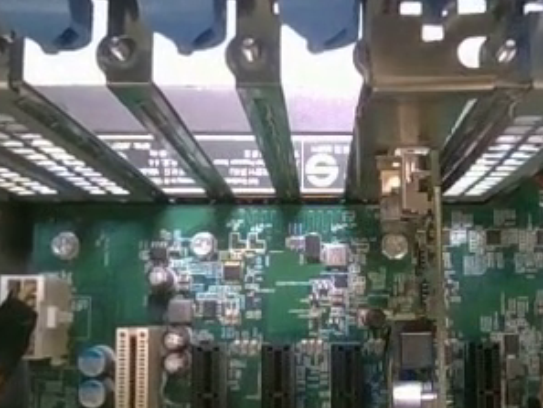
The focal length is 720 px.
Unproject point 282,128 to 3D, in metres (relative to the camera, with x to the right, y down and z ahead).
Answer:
(0.002, -0.015, 0.147)

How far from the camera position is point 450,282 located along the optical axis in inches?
8.54

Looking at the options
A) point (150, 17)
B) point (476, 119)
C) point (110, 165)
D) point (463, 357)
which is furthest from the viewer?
point (463, 357)

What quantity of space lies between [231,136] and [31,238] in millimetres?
102

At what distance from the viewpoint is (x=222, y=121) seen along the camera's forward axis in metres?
0.14

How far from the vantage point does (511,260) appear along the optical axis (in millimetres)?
217

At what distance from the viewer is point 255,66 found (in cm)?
11.7

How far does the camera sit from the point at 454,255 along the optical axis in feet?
0.72

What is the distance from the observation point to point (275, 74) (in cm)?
11.8

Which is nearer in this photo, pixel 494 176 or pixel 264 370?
pixel 494 176

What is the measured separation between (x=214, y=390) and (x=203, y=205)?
5.7 cm

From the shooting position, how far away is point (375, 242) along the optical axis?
22.1 centimetres

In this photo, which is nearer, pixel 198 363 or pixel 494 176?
pixel 494 176

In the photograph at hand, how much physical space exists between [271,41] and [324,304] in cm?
11.9

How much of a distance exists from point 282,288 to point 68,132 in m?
0.09

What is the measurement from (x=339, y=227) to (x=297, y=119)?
8.7 cm

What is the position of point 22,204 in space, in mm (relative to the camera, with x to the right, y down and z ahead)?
(-75, 0, 228)

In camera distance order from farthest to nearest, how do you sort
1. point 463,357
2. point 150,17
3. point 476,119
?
point 463,357 > point 476,119 > point 150,17

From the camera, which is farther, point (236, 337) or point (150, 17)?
point (236, 337)

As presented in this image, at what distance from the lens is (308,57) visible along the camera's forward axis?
0.12m

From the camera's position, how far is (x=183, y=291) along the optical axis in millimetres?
223

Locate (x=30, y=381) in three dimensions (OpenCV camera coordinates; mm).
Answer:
(-72, 53, 219)
